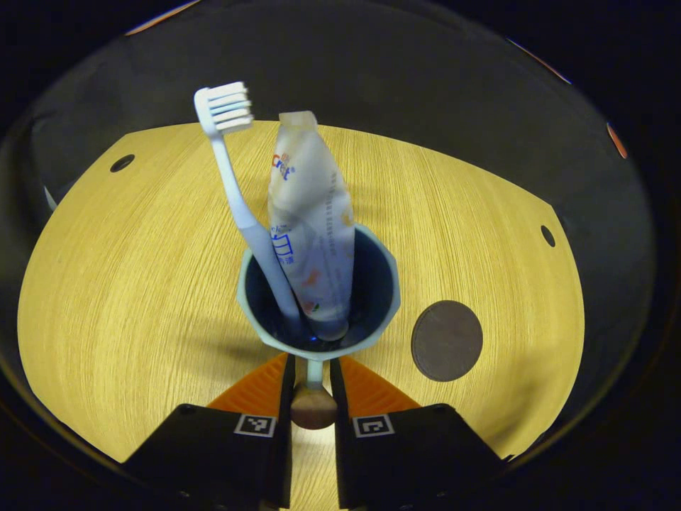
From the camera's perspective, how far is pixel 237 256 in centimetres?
21.9

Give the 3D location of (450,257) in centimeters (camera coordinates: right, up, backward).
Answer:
(14.3, -0.2, -26.9)

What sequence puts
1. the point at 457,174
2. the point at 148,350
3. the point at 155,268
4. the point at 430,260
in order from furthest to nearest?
the point at 457,174 > the point at 430,260 > the point at 155,268 > the point at 148,350

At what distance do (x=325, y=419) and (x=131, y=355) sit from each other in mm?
227

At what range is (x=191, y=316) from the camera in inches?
7.08

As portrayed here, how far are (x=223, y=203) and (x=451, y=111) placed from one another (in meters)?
0.390

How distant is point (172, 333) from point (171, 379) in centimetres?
5.7

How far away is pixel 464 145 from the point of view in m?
0.340

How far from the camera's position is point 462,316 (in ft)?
0.767

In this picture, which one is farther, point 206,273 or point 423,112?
point 423,112

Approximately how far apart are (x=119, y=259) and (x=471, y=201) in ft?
1.741

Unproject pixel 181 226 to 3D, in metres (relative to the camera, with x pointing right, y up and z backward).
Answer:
(-0.187, 0.040, -0.220)

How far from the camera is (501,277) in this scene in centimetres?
27.4

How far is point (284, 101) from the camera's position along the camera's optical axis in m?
0.287

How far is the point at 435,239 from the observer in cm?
27.6

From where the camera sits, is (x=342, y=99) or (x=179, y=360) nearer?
(x=179, y=360)

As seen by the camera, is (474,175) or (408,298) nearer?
(408,298)

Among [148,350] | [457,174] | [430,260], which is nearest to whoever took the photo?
[148,350]

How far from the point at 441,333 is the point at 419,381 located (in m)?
0.064

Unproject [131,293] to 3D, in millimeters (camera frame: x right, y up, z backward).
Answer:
(-231, -48, -170)

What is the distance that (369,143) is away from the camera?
0.344 m

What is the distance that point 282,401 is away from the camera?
0.082 m

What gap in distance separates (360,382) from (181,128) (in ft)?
1.753
